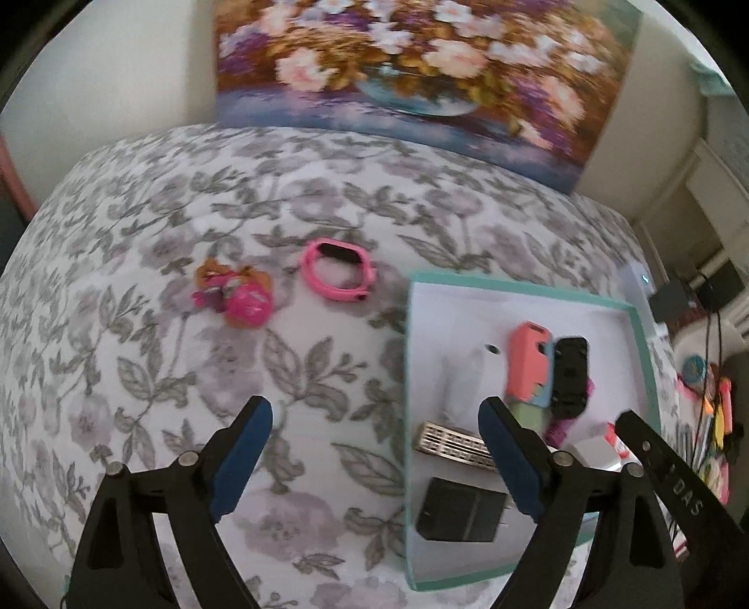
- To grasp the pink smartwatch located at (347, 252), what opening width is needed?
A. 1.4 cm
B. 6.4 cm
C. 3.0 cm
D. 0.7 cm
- B
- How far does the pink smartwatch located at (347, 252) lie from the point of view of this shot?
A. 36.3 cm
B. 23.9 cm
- B
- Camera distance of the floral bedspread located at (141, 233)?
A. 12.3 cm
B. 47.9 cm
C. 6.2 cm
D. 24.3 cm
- D
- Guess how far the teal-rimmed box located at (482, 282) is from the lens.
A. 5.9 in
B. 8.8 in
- B
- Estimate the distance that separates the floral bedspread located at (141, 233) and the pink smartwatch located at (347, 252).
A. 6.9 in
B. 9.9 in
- B
